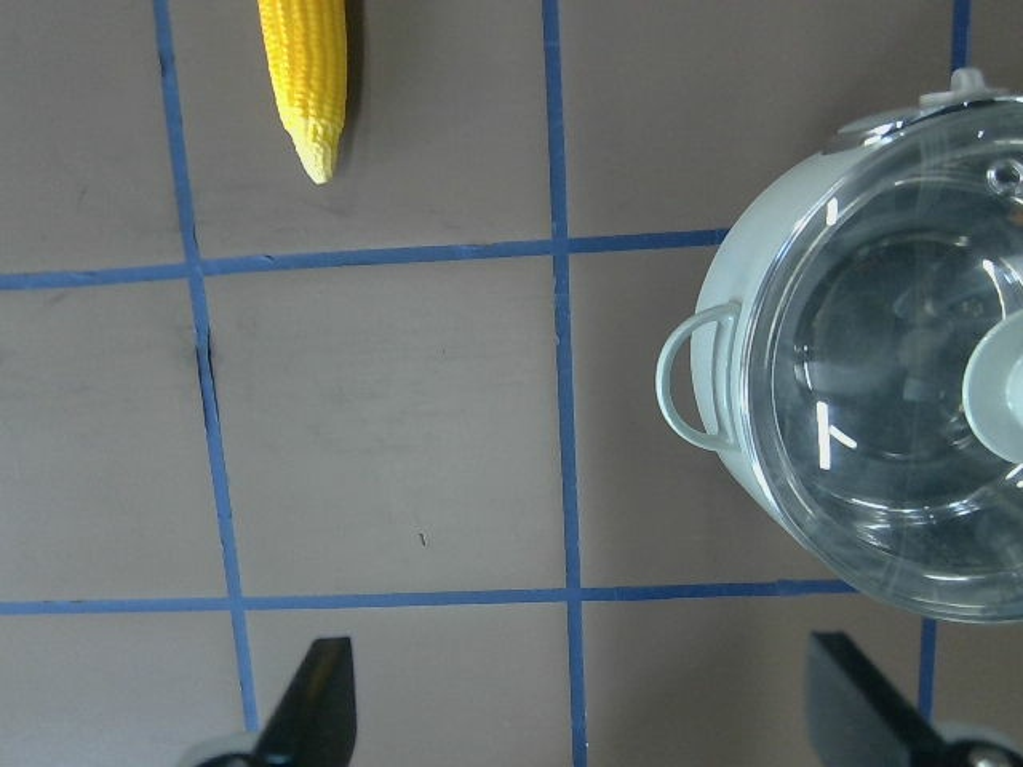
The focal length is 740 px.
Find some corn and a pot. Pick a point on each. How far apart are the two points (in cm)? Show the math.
Corn: at (304, 31), depth ≈ 41.8 cm
Pot: at (854, 331), depth ≈ 41.2 cm
Difference in the image plane ≈ 35.3 cm
Depth difference = 41.8 - 41.2 = 0.6 cm
Straight-line distance = √(difference in the image plane² + depth difference²) = √(35.3² + 0.6²) = 35.3 cm
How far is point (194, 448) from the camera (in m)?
0.508
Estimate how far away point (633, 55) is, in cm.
44.8
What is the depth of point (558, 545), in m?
0.504
